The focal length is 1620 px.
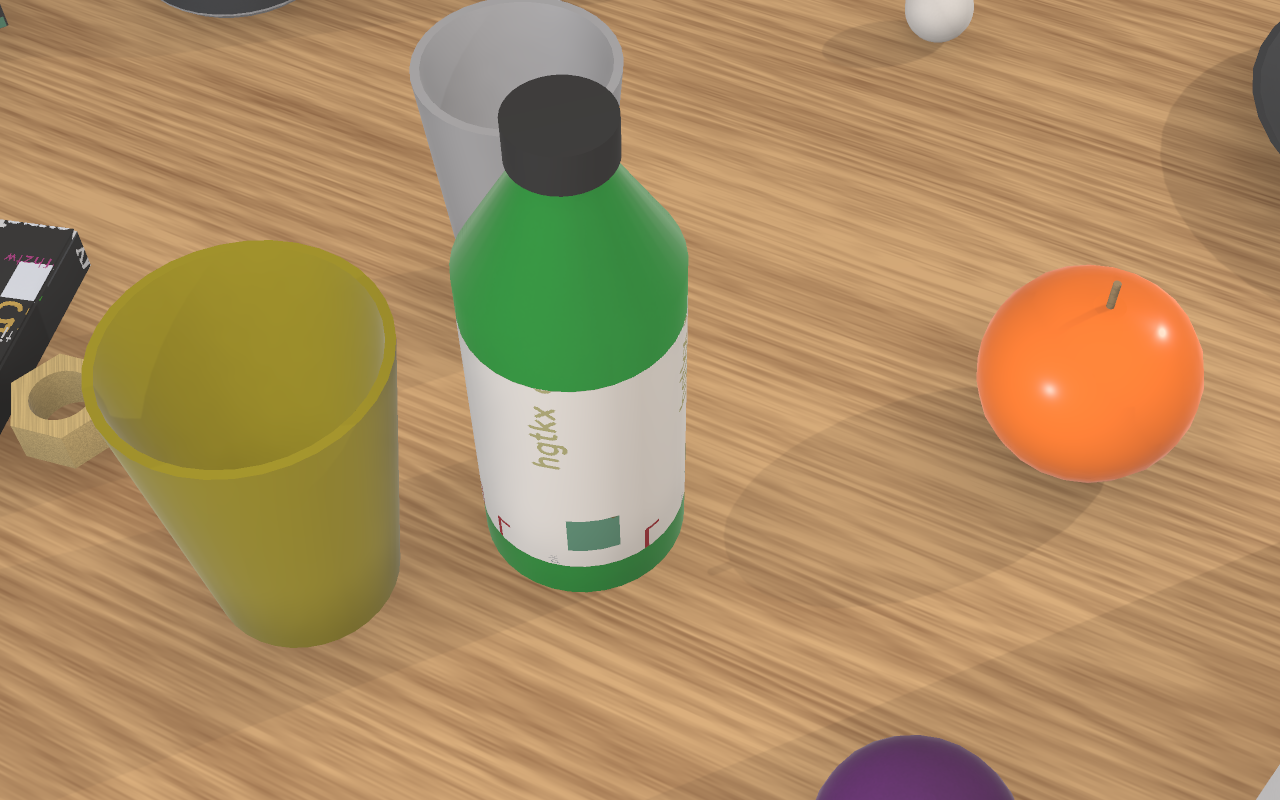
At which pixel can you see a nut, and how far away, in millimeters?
(42, 402), 547 millimeters

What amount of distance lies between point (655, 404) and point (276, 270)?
0.377 ft

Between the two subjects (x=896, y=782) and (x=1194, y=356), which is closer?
(x=896, y=782)

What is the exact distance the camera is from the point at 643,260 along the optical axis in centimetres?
41.6

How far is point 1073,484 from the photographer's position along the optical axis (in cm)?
53.1

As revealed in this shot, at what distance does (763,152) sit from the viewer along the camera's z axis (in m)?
0.630

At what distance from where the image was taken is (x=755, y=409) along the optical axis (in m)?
0.552

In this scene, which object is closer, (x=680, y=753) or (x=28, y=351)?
(x=680, y=753)

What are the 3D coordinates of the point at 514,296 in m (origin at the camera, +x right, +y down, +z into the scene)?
(-0.032, -0.026, 0.413)

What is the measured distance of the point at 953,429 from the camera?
21.48 inches

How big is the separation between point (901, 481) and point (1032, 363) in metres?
0.064

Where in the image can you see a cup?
(255, 397)

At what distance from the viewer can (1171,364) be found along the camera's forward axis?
1.602 feet

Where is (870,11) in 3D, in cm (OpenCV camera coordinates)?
(9.7, -16.4, 68.3)

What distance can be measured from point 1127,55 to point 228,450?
0.397 meters

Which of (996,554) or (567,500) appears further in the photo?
(996,554)

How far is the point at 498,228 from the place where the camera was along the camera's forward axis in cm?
41.2

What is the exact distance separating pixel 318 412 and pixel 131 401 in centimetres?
6.5

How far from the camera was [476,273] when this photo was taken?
420 mm
